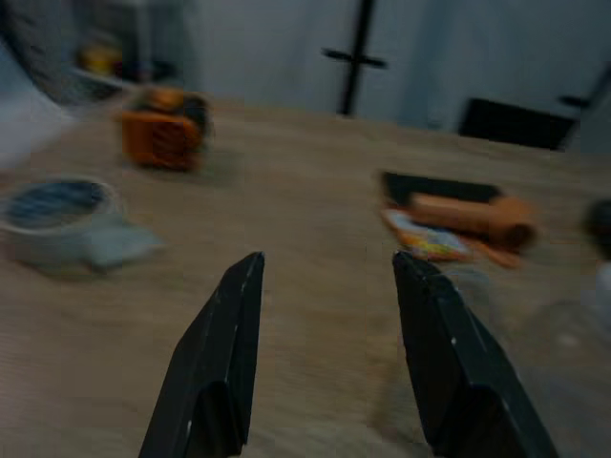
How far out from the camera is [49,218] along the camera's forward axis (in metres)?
0.298

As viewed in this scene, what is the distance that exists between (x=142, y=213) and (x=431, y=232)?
0.868 feet

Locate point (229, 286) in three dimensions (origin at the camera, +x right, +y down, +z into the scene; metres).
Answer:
(-0.018, 0.013, 0.087)

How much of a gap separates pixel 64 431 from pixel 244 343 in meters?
0.170

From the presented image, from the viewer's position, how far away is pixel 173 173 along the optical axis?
0.401m

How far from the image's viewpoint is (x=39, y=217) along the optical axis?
0.295 metres

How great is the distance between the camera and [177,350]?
3.07 inches

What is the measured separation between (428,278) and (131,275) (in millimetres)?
244

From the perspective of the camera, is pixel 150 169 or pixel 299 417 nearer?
pixel 299 417

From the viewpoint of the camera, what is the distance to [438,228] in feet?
1.221

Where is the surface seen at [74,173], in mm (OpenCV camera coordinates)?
(-234, -54, 381)

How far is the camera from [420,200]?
375mm

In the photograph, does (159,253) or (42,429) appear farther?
(159,253)

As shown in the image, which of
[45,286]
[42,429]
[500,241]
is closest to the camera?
[42,429]

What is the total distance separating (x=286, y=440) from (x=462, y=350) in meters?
0.157

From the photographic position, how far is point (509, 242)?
14.15 inches

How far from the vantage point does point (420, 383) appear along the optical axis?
8.4cm

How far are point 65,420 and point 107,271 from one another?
111mm

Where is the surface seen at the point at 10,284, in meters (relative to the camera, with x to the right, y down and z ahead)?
(-0.201, 0.039, 0.257)

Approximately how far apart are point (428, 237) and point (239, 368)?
1.017 feet

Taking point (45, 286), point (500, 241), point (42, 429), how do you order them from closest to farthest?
point (42, 429) < point (45, 286) < point (500, 241)

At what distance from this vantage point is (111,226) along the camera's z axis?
303mm

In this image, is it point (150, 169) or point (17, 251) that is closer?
point (17, 251)
